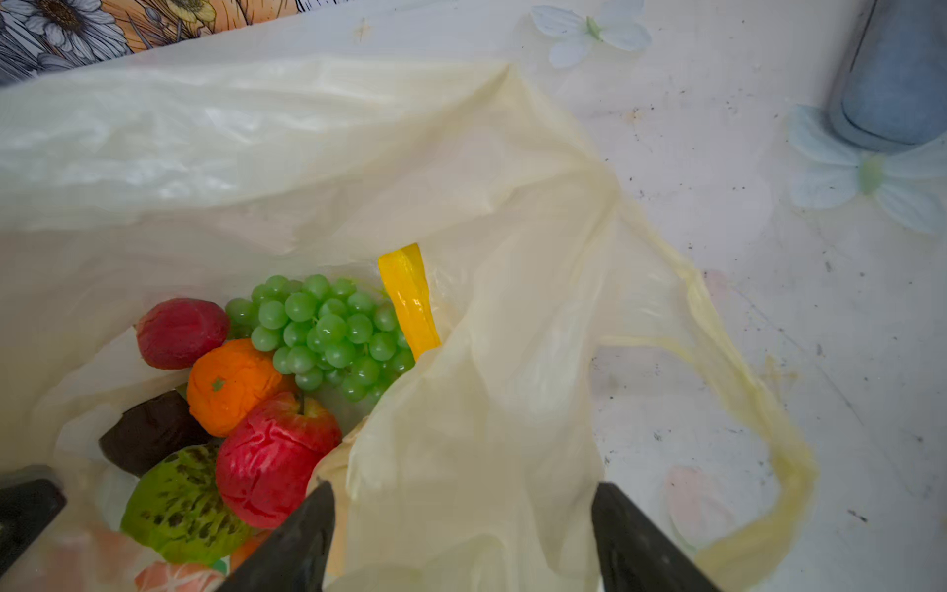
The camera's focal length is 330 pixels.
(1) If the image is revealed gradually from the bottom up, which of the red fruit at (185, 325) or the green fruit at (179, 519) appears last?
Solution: The red fruit.
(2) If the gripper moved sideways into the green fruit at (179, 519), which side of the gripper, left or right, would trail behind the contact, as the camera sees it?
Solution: Right.
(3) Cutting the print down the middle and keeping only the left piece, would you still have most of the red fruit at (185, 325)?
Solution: Yes.
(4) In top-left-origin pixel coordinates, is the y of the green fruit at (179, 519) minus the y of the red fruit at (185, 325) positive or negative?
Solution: Positive.
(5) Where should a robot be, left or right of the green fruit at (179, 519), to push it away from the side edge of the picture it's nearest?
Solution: Left.
